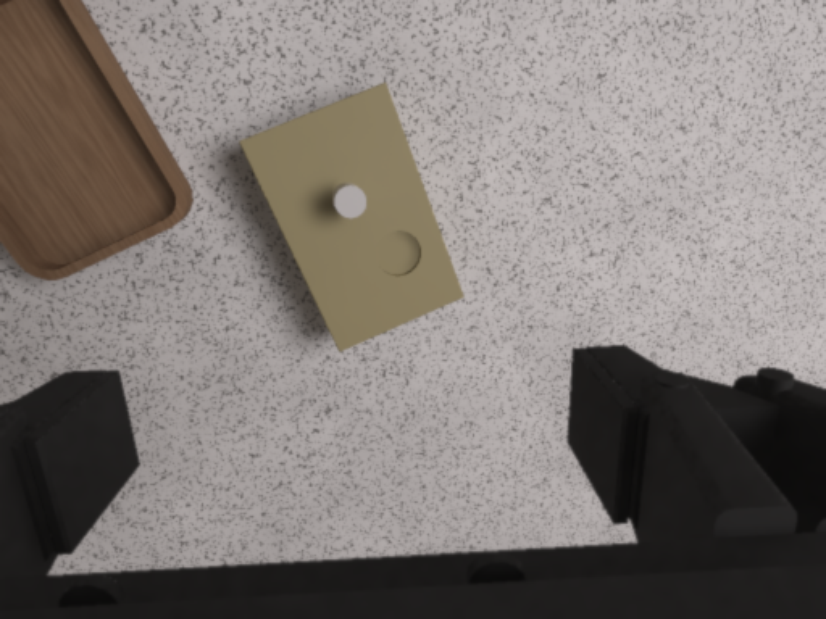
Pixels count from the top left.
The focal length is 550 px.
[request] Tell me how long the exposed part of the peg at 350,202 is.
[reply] 1.6 cm
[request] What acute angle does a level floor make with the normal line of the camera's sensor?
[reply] 69 degrees
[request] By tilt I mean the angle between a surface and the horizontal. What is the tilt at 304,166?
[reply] 0 degrees
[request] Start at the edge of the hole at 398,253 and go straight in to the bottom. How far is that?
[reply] 0.3 cm
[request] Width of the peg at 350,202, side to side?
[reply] 1.3 cm
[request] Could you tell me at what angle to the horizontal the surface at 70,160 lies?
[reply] 0 degrees
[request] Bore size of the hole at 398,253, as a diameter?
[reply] 2.1 cm
